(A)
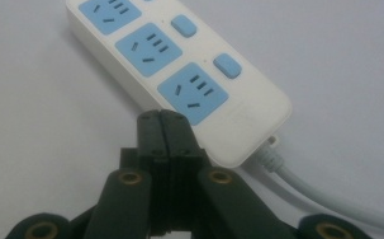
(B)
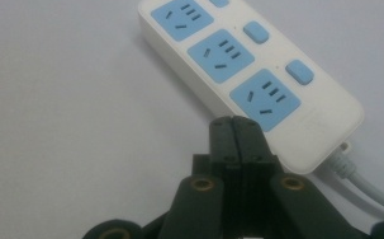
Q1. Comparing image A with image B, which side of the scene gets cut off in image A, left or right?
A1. left

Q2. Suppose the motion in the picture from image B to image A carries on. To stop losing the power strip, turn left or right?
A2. left

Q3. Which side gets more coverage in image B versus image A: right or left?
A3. left

